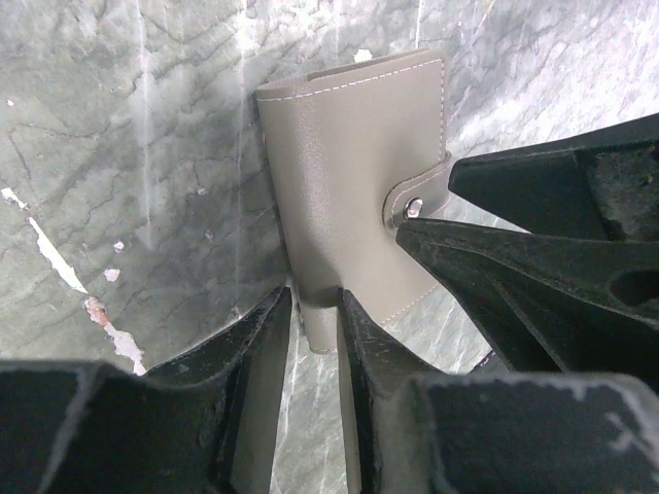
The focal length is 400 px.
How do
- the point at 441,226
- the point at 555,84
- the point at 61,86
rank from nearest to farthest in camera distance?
the point at 61,86 → the point at 441,226 → the point at 555,84

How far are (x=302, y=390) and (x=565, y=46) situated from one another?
234 mm

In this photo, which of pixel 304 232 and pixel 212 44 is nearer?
pixel 212 44

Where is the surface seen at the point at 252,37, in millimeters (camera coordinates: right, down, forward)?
(-23, -64, 120)

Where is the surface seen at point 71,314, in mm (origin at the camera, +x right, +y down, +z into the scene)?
(-74, 19, 114)

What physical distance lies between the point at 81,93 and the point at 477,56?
0.529ft

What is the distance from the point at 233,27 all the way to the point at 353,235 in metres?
0.075

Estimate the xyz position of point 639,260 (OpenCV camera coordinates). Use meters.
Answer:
(0.060, 0.002, 0.077)

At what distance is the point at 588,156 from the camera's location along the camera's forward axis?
112 millimetres

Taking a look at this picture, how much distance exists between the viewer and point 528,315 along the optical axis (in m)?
0.107

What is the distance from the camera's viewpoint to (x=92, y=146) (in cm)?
10.4

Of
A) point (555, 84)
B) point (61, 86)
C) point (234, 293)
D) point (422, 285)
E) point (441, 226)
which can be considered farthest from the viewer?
point (555, 84)

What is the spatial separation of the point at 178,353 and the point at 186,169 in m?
0.064

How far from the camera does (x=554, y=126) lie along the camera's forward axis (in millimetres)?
246

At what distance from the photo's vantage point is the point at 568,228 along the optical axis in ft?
0.442

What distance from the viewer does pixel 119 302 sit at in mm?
122

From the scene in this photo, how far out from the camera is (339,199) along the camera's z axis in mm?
135

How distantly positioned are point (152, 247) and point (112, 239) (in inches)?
0.45

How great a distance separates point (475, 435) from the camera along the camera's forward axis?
3.1cm

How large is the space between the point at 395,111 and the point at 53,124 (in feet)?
0.325

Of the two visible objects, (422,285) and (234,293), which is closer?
(234,293)

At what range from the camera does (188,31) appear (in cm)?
10.9

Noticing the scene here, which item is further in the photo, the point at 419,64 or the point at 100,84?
the point at 419,64
